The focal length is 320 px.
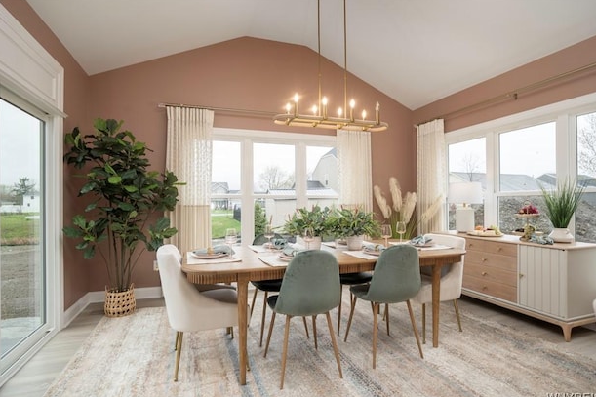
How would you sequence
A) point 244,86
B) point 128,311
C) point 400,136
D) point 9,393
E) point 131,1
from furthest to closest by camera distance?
1. point 400,136
2. point 244,86
3. point 128,311
4. point 131,1
5. point 9,393

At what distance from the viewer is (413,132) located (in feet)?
17.3

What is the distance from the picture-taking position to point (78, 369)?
7.38 feet

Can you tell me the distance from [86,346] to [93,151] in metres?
1.77

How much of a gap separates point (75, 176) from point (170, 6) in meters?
1.83

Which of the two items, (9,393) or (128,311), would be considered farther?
(128,311)

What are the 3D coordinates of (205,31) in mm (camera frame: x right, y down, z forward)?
(-1090, -1959, 3818)

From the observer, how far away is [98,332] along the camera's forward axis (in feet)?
9.48

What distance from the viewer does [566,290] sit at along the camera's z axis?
279 cm

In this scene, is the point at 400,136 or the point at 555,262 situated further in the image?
the point at 400,136

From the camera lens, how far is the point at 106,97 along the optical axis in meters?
3.80

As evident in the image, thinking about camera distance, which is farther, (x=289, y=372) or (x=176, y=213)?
(x=176, y=213)

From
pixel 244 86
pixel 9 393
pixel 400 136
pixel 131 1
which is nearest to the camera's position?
pixel 9 393

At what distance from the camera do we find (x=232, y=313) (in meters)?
2.18

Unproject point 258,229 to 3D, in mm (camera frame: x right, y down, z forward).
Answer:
(-549, 439, 4542)

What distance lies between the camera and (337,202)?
482 centimetres

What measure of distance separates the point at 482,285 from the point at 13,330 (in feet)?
14.1

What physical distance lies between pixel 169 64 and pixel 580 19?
168 inches

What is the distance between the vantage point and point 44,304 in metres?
2.86

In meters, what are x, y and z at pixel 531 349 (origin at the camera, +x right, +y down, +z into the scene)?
(1.85, 1.20, 2.59)

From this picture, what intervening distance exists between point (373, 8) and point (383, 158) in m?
2.19

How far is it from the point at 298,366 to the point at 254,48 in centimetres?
392

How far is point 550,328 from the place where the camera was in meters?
3.04
